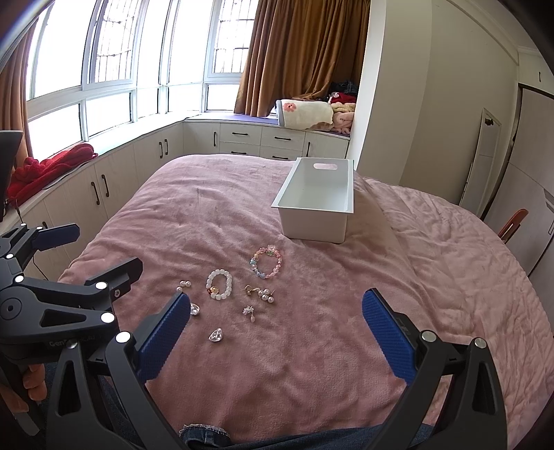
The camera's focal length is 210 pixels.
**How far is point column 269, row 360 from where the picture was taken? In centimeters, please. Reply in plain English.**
The distance from the camera to point column 269, row 360 is 28.7 cm.

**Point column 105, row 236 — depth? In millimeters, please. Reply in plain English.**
From where the picture was taken, point column 105, row 236 is about 429 mm away.

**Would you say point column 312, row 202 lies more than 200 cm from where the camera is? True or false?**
False.

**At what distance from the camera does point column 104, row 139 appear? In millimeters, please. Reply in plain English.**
The camera is separated from point column 104, row 139 by 1010 mm.

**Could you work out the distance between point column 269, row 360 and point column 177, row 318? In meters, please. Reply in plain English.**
The real-world distance between point column 269, row 360 and point column 177, row 318 is approximately 0.251 m.

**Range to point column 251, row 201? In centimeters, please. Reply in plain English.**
Seen from the camera, point column 251, row 201 lies at a depth of 62.2 cm.

